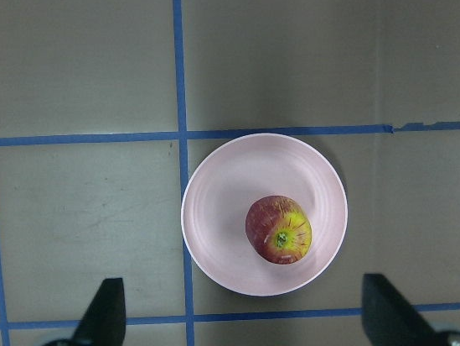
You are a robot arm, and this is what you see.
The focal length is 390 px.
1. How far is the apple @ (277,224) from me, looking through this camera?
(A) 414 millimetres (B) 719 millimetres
A
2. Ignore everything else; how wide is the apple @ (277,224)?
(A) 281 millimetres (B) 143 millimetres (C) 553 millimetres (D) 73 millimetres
D
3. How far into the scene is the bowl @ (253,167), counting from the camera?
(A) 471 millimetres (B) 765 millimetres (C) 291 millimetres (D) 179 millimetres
A
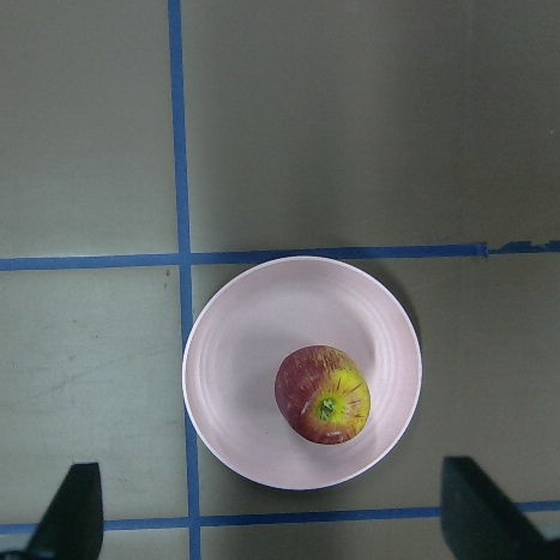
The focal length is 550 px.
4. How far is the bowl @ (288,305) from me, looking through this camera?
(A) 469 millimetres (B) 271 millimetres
A
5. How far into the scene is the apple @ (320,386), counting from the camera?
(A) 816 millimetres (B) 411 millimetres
B
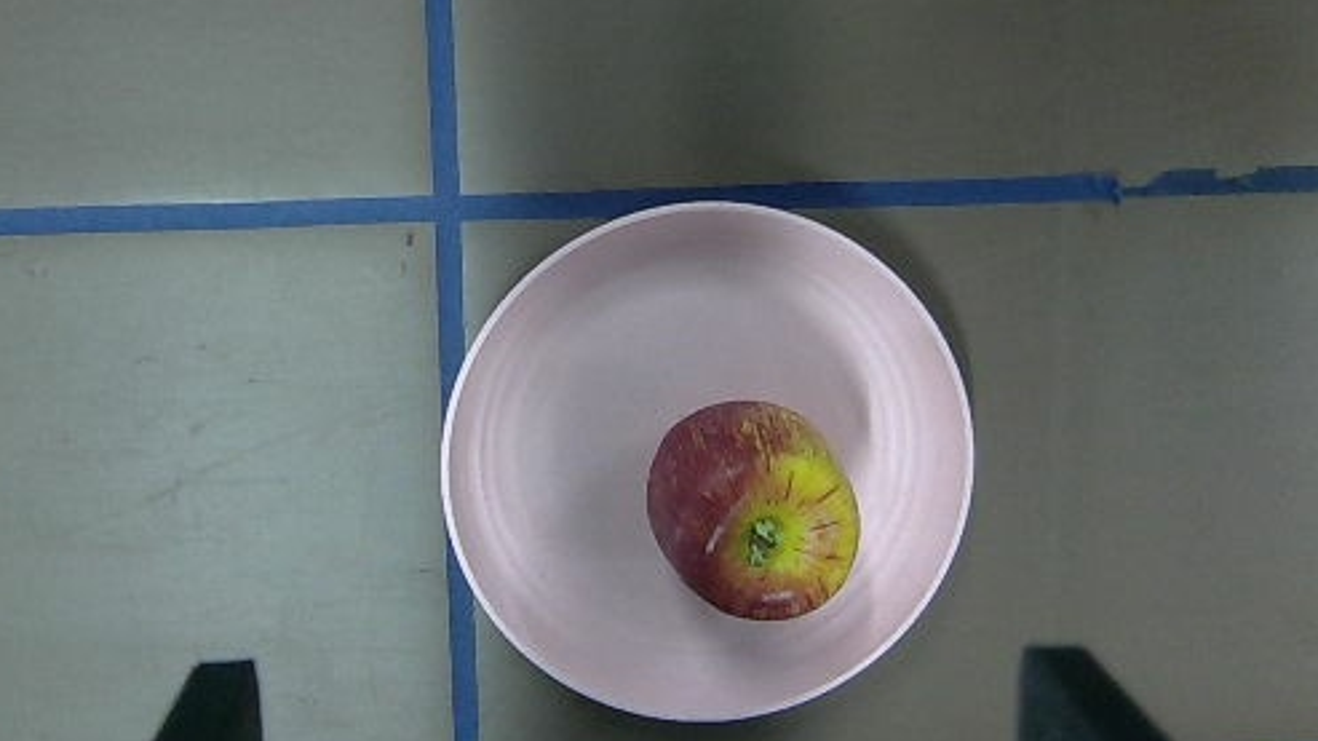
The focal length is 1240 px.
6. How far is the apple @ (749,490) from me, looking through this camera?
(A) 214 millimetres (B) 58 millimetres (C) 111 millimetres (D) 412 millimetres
D
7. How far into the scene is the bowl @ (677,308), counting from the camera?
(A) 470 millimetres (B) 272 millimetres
A
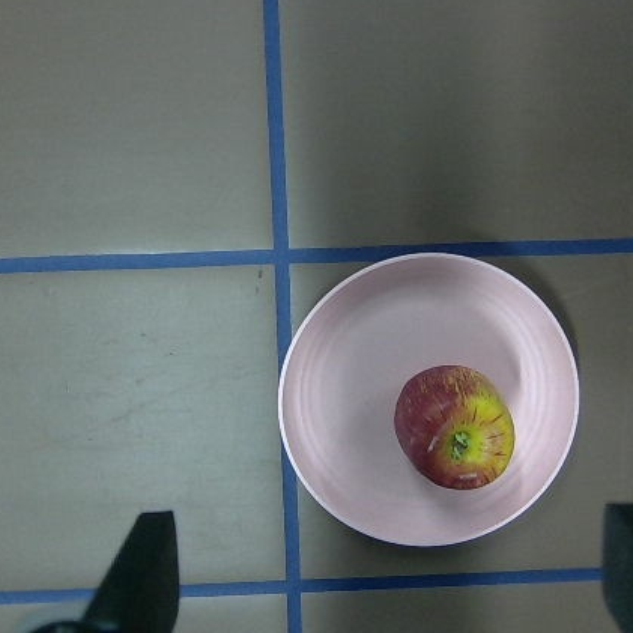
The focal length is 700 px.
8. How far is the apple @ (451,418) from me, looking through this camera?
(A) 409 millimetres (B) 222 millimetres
A
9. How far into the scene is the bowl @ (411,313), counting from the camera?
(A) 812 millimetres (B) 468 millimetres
B
